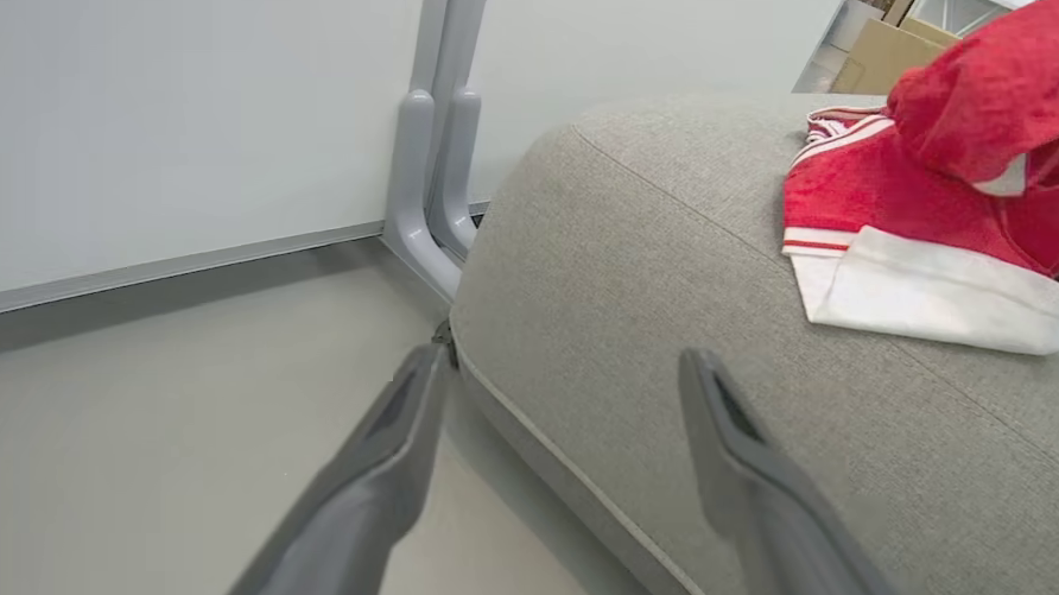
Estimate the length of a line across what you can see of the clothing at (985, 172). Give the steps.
Real size ≈ 17.2 cm
Opposite edges: (961, 343), (1009, 15)
Apparent size = √((1009 - 961)² + (343 - 15)²) = 331 px
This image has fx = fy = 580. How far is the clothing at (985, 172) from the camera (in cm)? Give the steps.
Distance from the camera = focal length × real size / apparent size = 580 × 17.2 / 331 = 30.1 cm
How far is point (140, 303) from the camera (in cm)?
58.2
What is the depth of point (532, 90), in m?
0.747
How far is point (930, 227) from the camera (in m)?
0.317
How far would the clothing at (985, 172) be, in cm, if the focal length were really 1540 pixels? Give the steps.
Distance from the camera = focal length × real size / apparent size = 1540 × 17.2 / 331 = 80.0 cm
